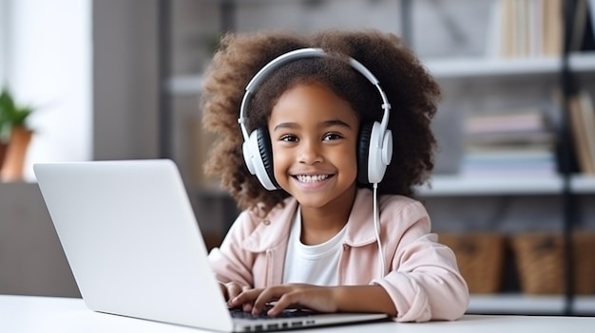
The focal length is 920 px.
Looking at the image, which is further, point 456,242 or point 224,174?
point 456,242

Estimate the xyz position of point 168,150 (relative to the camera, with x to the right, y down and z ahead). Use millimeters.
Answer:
(-438, -55, 3131)

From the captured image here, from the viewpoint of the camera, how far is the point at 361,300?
1.09m

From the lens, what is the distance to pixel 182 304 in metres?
1.00

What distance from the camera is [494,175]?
9.46ft

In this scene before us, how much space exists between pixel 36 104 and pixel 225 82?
1495 millimetres

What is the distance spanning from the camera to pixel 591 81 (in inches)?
121

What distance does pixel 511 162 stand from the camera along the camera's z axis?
9.37 ft

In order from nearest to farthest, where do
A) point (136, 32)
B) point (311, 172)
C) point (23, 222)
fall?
point (311, 172)
point (23, 222)
point (136, 32)

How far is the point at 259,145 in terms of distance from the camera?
1.31m

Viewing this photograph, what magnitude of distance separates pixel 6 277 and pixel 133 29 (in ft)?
3.30

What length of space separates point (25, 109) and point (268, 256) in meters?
1.40

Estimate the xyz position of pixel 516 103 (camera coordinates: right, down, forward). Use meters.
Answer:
(0.75, -0.22, 3.16)

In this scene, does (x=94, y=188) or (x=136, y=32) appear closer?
(x=94, y=188)

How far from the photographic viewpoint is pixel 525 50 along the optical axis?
9.43 feet

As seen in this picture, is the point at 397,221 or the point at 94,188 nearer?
the point at 94,188

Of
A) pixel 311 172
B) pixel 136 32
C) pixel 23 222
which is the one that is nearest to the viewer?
pixel 311 172

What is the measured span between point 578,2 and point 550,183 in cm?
58

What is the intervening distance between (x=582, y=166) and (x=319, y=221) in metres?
1.70

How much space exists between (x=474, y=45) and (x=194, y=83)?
982mm

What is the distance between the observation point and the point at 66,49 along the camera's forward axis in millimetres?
2773

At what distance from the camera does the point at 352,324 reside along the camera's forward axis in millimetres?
1056

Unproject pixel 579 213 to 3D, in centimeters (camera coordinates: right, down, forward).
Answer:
(95, 16, 310)
